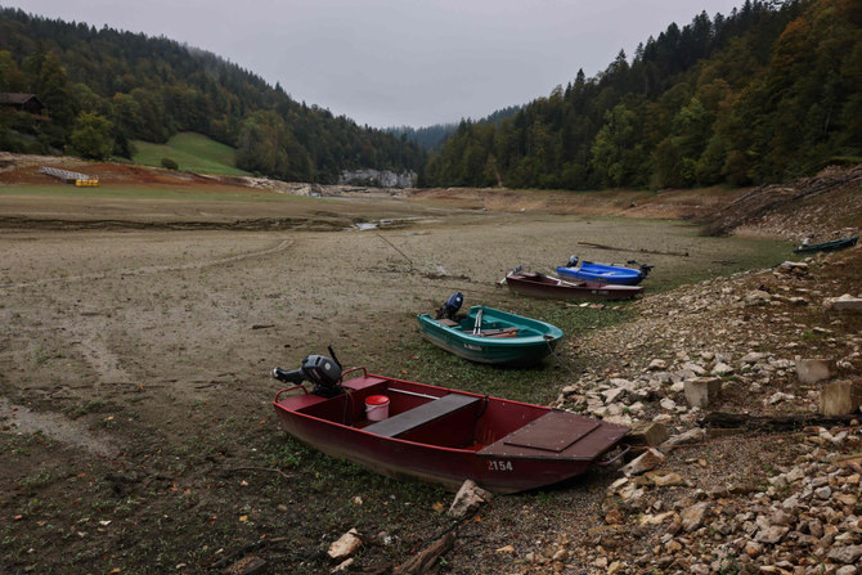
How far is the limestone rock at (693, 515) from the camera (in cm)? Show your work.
Edge pixels: (694, 503), (694, 529)
True size ≈ 24.0 cm
Apparent size = 529 - 503 = 26 px
Focal length ≈ 450 px
Distance from the camera = focal length × true size / apparent size = 450 × 24.0 / 26 = 415.4 cm
